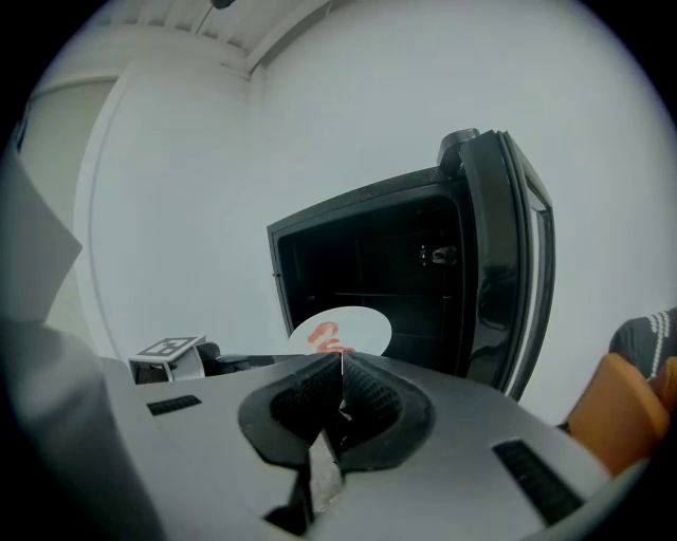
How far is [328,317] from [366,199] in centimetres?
19.5

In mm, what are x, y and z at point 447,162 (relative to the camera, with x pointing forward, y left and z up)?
(129, -113, 114)

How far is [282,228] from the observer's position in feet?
1.019

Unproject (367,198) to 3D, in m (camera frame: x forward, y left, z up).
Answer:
(0.201, -0.037, 0.098)

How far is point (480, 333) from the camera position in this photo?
116 millimetres

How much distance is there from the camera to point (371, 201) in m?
0.200

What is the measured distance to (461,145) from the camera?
97mm

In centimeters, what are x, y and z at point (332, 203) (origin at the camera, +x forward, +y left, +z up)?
(23.3, 1.1, 10.4)

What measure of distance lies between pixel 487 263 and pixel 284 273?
34.2cm

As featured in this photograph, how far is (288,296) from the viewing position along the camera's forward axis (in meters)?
0.348

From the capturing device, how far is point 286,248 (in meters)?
0.343

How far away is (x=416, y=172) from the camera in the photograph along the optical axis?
0.528 feet

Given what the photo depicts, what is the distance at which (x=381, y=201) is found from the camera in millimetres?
192

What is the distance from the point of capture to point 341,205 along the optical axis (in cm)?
22.6
